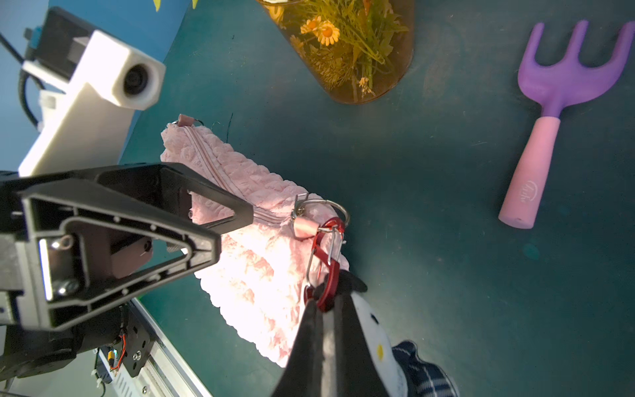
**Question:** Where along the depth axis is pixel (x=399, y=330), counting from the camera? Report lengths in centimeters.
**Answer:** I'd say 24.3cm.

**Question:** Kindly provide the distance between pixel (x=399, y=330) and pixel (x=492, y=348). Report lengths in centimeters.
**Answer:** About 8.2cm, straight-line.

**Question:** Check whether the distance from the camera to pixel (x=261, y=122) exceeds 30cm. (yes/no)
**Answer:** Yes.

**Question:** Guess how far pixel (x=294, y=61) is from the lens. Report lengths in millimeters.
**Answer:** It's about 401mm away.

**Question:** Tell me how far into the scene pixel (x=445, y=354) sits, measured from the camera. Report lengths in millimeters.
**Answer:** 222mm, roughly.

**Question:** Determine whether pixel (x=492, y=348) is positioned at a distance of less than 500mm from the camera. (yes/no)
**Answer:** Yes.

